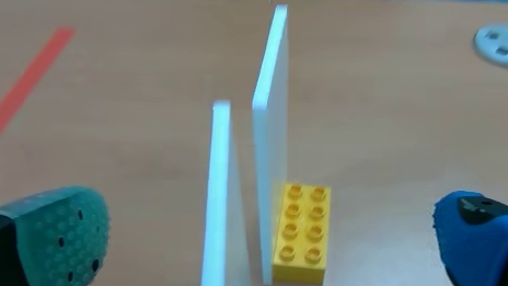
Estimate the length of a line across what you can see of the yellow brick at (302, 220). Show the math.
True span ≈ 6.6 cm
Edges: (298, 282), (305, 185)
Span in the image = √((305 - 298)² + (282 - 185)²) = 97 px
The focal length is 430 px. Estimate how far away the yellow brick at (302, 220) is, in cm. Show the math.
Depth = focal length · true span / span in the image = 430 · 6.6 / 97 = 29.3 cm
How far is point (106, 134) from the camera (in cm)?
36.1
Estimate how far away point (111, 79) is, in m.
0.407
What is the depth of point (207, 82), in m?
0.409
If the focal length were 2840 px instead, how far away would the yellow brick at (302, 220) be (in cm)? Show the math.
Depth = focal length · true span / span in the image = 2840 · 6.6 / 97 = 193.2 cm
